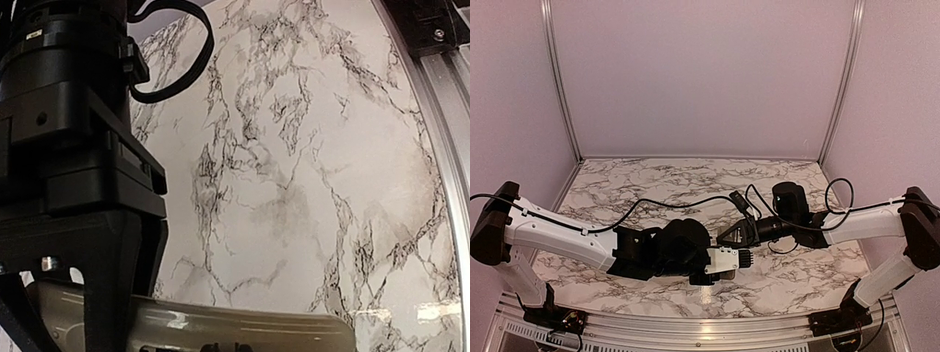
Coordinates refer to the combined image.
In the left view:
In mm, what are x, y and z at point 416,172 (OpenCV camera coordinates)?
(137, -4, 209)

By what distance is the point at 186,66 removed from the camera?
0.419m

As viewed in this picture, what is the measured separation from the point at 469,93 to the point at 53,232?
292 mm

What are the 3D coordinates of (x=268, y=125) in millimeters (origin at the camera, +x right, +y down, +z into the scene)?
(32, -50, 300)

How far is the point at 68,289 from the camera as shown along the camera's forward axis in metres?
0.097

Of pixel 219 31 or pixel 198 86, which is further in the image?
pixel 219 31

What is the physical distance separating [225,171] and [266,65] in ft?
0.432

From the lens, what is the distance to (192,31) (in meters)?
0.457

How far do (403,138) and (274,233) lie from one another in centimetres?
13.1

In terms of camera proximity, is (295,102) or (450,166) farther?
(295,102)

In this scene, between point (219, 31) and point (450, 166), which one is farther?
point (219, 31)

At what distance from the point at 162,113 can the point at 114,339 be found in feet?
1.148

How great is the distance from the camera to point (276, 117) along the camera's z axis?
0.979ft

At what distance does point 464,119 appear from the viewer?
201 mm

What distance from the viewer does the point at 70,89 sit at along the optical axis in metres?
0.063

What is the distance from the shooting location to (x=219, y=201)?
0.292 meters

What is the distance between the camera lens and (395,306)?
0.179 metres

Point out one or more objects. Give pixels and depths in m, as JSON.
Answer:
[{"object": "aluminium rail", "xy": [467, 199], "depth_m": 0.180}, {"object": "marble table", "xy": [310, 153], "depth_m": 0.263}, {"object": "remote control", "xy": [292, 330], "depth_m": 0.094}]
